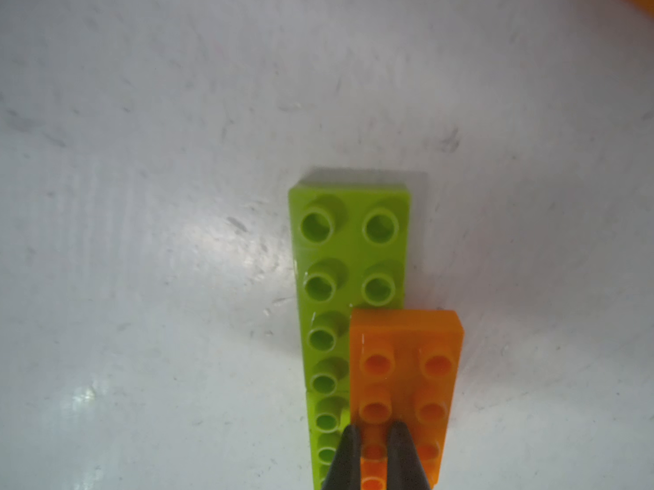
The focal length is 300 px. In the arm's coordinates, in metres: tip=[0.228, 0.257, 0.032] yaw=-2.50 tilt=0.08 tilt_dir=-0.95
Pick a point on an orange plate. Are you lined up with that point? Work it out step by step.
Orange plate: at (405, 370)
Spot straight below the gripper: (357, 385)
Gap right in the picture ≈ 0.012 m
Gap up in the picture ≈ 0.025 m
Picture right, in the arm's axes = (cos(yaw), sin(yaw)) = (cos(-2.50), sin(-2.50)) = (-0.801, -0.598)
Picture up, in the arm's axes = (-sin(yaw), cos(yaw)) = (0.598, -0.801)
Move = gap right × picture right + gap up × picture up = 0.012 × (-0.801, -0.598) + 0.025 × (0.598, -0.801) = (0.005, -0.027) m
Goal = tip + move = (0.228, 0.257) + (0.005, -0.027) = (0.233, 0.230) m
Distance to move = √(0.005² + (-0.027)²) = 0.027 m
Lined up (within 0.02 m)? 0.027 ≥ 0.02, so no
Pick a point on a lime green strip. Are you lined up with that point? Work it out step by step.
Lime green strip: at (349, 247)
Spot straight below the gripper: (357, 385)
Gap right in the picture ≈ -0.003 m
Gap up in the picture ≈ 0.056 m
Picture right, in the arm's axes = (cos(yaw), sin(yaw)) = (cos(-2.50), sin(-2.50)) = (-0.801, -0.598)
Picture up, in the arm's axes = (-sin(yaw), cos(yaw)) = (0.598, -0.801)
Move = gap right × picture right + gap up × picture up = -0.003 × (-0.801, -0.598) + 0.056 × (0.598, -0.801) = (0.036, -0.043) m
Goal = tip + move = (0.228, 0.257) + (0.036, -0.043) = (0.264, 0.214) m
Distance to move = √(0.036² + (-0.043)²) = 0.056 m
Lined up (within 0.02 m)? 0.056 ≥ 0.02, so no
